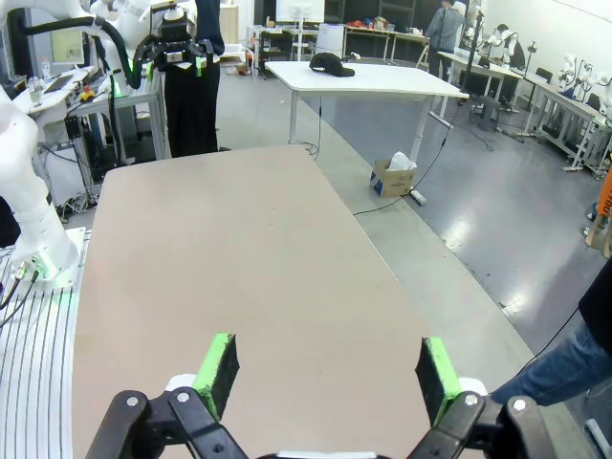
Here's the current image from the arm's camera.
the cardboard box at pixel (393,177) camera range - 2.5 m
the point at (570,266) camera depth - 2.1 m
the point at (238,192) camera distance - 0.8 m
